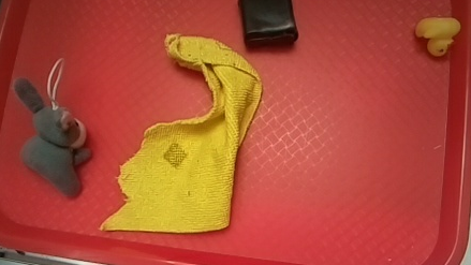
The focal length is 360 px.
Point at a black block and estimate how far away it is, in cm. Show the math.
Location: (266, 14)
Edge pixels: (242, 19), (293, 12)
Size in pixels = √((293 − 242)² + (19 − 12)²) = 51 px
Physical size ≈ 4.1 cm
Distance = focal length × physical size ÷ size in pixels = 360 × 4.1 ÷ 51 = 28.9 cm
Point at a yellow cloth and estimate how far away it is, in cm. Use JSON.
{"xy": [191, 152], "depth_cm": 27.0}
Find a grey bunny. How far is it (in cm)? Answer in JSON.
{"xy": [53, 143], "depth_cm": 26.3}
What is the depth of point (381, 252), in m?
0.27
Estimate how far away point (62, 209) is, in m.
0.28
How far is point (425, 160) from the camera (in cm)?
27.8
